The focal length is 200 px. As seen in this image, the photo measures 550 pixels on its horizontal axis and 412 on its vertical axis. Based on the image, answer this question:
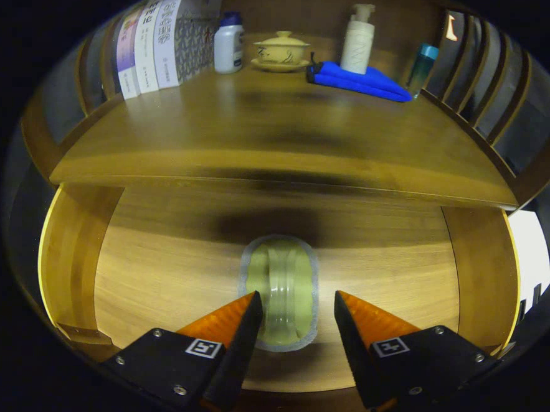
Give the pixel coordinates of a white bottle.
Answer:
(228, 43)

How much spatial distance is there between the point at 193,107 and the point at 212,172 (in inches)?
4.14

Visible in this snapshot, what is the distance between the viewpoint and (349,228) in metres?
0.216

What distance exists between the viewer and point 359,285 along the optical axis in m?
0.179

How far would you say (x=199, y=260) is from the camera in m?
0.192

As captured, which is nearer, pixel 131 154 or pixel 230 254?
pixel 131 154

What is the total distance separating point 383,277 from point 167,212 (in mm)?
258

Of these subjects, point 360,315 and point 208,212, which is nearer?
point 360,315

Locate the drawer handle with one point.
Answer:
[279, 292]

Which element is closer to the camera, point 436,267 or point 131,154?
point 131,154

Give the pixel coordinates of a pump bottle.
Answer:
(358, 40)

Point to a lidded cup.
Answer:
[281,49]

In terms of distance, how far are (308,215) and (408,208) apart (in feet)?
0.468

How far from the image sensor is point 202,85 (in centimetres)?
20.0

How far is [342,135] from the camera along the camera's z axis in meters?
0.138

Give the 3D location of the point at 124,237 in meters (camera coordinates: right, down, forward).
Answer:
(-0.188, 0.043, 0.200)

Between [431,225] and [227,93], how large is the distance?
0.315 meters

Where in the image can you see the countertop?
(266, 134)

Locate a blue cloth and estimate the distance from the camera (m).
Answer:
[359,80], 0.191 m

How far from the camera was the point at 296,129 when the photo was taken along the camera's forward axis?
139 mm

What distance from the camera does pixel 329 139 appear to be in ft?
0.440

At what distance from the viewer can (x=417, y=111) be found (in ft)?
0.625

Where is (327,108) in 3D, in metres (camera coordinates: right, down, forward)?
(0.046, -0.104, 0.163)
